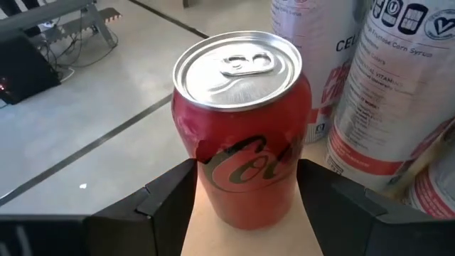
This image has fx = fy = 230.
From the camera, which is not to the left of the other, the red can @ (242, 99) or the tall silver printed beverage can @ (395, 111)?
The tall silver printed beverage can
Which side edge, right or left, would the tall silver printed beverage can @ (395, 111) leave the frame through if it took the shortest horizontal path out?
Right
